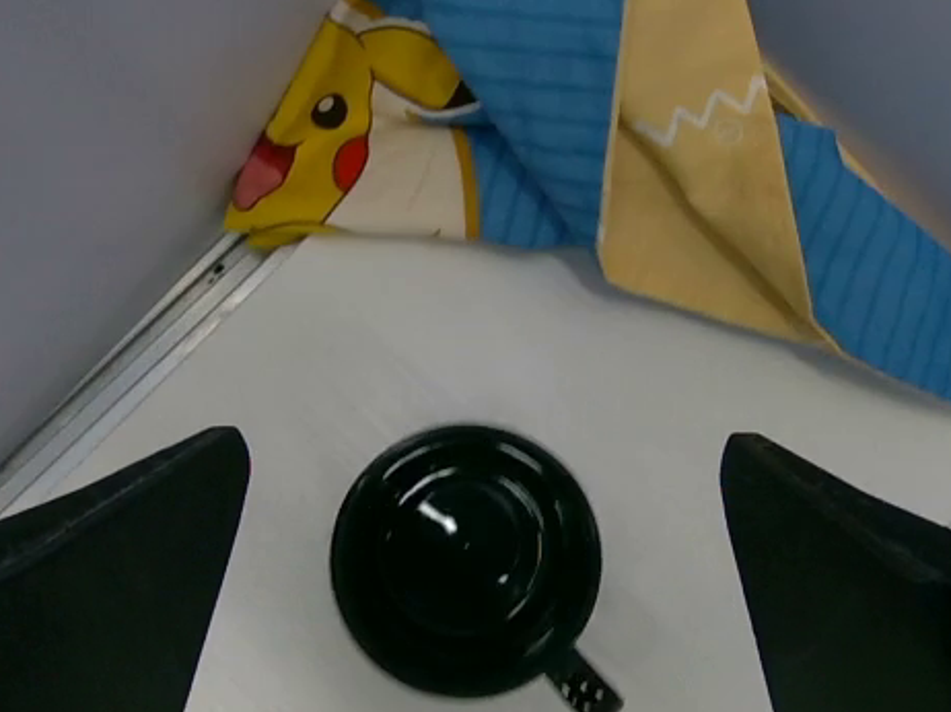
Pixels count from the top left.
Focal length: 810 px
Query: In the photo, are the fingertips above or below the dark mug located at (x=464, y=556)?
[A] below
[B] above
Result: B
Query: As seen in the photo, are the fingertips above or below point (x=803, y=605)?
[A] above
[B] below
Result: A
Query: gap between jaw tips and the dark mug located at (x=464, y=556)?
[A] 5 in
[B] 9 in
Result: A
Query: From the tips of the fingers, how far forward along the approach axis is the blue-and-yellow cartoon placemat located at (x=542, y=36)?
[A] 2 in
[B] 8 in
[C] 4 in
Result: B
